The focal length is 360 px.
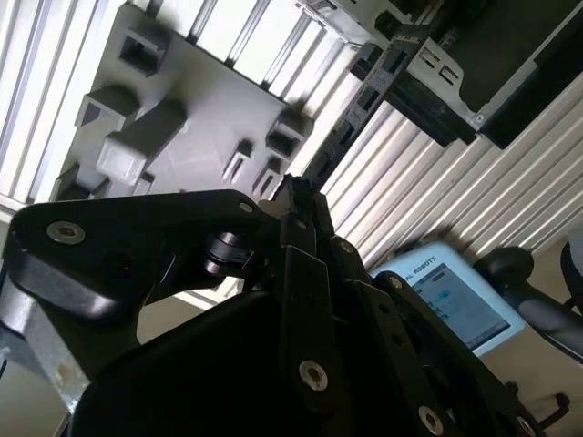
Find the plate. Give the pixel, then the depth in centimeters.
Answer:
(183, 101), 35.4 centimeters

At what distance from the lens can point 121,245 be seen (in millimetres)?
74

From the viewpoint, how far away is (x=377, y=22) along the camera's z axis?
0.181 meters

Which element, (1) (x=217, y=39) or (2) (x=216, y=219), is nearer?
(2) (x=216, y=219)

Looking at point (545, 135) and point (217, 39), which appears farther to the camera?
point (545, 135)

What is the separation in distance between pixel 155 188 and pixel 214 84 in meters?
0.132

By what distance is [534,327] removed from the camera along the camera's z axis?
0.423m

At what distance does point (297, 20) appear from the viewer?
32.7 centimetres

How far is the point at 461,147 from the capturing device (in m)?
0.391

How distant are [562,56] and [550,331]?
340 millimetres

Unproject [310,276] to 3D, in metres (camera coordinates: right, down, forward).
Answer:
(0.005, 0.015, 0.090)

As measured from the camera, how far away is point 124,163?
239 millimetres

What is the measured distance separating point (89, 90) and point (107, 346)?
0.359 metres

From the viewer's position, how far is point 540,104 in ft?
0.673

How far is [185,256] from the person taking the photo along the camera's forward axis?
0.319 feet

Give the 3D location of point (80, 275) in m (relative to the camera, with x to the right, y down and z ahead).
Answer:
(-0.037, 0.010, 0.064)

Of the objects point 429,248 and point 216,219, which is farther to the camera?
point 429,248

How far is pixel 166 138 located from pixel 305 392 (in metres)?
0.272
